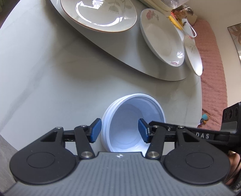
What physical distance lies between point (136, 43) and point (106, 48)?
3.49 inches

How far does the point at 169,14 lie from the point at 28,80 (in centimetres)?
50.7

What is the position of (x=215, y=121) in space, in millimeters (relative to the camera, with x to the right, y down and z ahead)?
(1206, 320, 1056)

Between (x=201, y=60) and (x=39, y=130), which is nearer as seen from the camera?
(x=39, y=130)

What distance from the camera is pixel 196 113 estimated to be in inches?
18.10

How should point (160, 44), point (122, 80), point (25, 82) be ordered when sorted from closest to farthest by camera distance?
1. point (25, 82)
2. point (122, 80)
3. point (160, 44)

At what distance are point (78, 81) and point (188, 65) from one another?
0.394m

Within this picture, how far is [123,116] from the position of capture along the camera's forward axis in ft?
0.676

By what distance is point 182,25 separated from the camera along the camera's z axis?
1.518 feet

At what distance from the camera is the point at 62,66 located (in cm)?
19.3

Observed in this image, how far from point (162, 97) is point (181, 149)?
27.9 cm

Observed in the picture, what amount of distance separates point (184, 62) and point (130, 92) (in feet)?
0.950

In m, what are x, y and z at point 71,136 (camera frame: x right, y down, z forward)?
(-0.043, 0.036, 0.090)

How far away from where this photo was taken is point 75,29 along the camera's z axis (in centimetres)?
20.8

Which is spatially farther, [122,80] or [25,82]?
[122,80]

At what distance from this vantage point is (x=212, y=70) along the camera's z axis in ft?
3.823

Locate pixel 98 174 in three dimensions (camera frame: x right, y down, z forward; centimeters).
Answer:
(-1.0, 3.8, 4.5)

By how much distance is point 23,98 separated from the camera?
0.150m

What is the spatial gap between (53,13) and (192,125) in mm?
634

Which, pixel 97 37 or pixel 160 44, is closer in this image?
pixel 97 37

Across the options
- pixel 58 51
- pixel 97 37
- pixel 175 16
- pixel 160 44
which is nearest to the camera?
pixel 58 51

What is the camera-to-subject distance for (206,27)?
122.2cm

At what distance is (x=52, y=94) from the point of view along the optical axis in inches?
7.11
